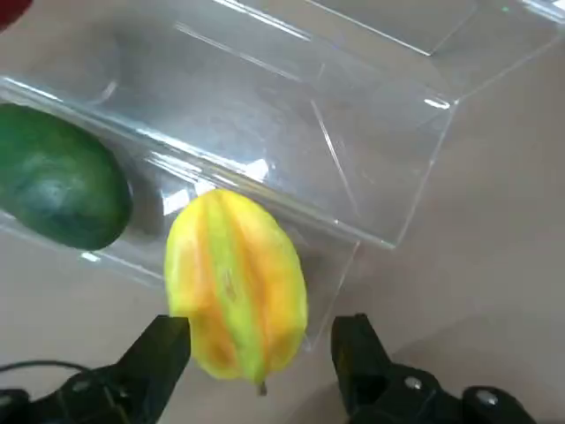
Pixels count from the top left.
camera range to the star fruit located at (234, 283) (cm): 15.8
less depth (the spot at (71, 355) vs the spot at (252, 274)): spot at (252, 274)
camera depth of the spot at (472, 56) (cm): 25.7
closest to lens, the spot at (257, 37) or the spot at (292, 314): spot at (292, 314)
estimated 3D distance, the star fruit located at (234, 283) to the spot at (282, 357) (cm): 5.5
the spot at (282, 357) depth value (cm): 18.1
